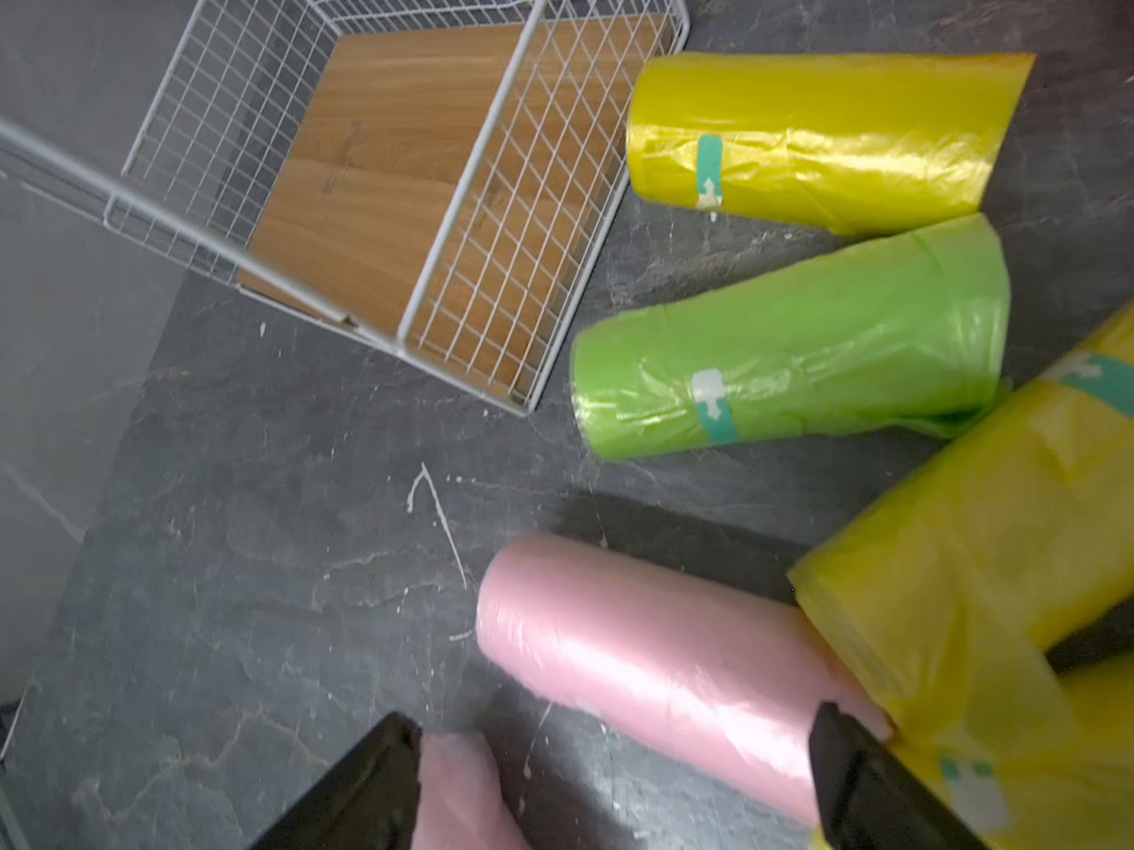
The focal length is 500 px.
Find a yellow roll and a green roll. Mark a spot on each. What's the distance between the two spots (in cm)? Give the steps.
Yellow roll: pixel (849, 144), depth ≈ 16.3 cm
Green roll: pixel (858, 340), depth ≈ 14.5 cm
Gap across the image ≈ 6.4 cm
Depth gap = 16.3 − 14.5 = 1.8 cm
Distance = √(gap across the image² + depth gap²) = √(6.4² + 1.8²) = 6.6 cm
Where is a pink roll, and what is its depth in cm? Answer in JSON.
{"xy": [699, 664], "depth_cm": 15.0}
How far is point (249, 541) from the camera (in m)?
0.32
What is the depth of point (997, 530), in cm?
12.3
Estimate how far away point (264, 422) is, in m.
0.34
